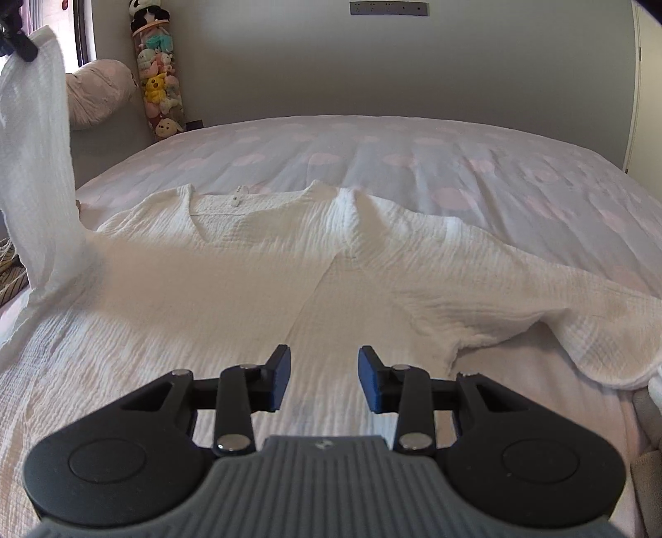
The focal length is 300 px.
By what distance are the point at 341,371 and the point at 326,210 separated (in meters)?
0.23

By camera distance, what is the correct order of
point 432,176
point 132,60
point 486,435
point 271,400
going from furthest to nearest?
point 132,60 → point 432,176 → point 271,400 → point 486,435

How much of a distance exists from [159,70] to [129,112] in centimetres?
34.1

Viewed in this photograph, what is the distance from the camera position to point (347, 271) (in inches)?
11.24

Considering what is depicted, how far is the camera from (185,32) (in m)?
1.43

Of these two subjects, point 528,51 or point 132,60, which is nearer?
point 528,51

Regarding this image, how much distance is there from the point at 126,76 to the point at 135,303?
1877 millimetres

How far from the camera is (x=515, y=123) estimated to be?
1389mm

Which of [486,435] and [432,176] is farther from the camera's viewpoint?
[432,176]

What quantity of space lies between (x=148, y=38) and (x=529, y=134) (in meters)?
2.20

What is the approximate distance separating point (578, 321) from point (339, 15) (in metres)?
1.89

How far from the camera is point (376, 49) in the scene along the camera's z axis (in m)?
1.38

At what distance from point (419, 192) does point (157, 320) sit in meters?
0.37

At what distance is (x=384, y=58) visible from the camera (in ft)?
4.59

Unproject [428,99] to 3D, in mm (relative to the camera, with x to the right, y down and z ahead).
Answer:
(590, -1000, 1475)

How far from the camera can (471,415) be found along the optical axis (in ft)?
0.21

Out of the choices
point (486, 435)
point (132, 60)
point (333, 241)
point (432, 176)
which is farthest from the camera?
point (132, 60)

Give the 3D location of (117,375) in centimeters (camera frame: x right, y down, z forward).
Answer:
(-16.9, 8.1, 20.2)

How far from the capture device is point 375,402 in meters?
0.09

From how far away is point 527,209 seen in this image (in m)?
0.37

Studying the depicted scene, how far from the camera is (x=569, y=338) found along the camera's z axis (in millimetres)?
182

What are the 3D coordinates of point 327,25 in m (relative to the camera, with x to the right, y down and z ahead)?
(0.018, -1.435, 1.343)

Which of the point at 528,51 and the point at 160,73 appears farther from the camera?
the point at 160,73
